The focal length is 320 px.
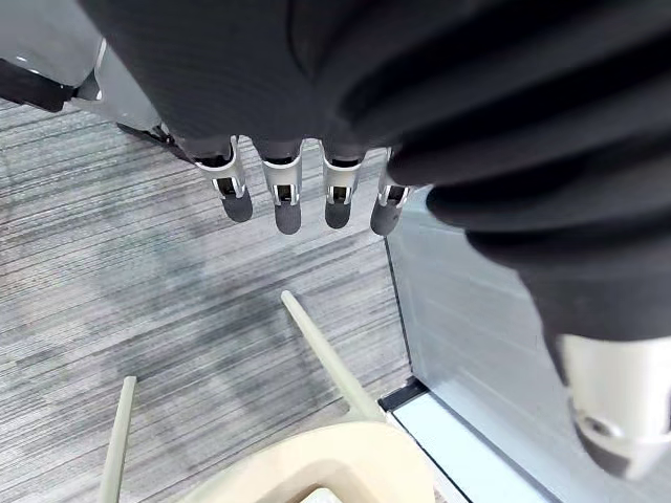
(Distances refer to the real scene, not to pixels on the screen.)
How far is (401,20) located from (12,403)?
0.903 metres

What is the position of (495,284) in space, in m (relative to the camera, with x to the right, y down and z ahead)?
(0.292, 0.044, 0.615)

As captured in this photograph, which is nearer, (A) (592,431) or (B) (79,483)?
(A) (592,431)

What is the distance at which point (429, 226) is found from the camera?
0.738m

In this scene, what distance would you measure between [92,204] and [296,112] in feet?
2.108

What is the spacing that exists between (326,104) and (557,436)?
79.0cm

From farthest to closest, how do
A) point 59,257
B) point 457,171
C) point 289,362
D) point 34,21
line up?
point 289,362 → point 59,257 → point 34,21 → point 457,171

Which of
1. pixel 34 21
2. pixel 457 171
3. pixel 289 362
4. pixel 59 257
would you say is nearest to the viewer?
pixel 457 171

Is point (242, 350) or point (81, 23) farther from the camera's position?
point (242, 350)

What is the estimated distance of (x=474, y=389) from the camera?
2.612ft

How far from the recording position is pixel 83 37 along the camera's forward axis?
0.173 meters

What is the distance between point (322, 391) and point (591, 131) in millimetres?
906

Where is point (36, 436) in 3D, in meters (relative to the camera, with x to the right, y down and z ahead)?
(-0.624, 0.354, 0.635)

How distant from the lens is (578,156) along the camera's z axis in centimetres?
5.4

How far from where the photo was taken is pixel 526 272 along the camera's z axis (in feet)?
0.236

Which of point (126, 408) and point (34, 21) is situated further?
point (126, 408)

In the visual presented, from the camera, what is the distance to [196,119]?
0.082 meters

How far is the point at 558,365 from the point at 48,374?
83.9cm

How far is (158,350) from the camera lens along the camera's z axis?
2.216 feet

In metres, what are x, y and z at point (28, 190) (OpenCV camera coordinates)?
(-0.516, -0.117, 0.517)

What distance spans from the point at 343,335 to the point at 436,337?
24.9 cm

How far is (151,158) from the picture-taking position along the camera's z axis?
56.5 cm

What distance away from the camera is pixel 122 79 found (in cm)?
20.5
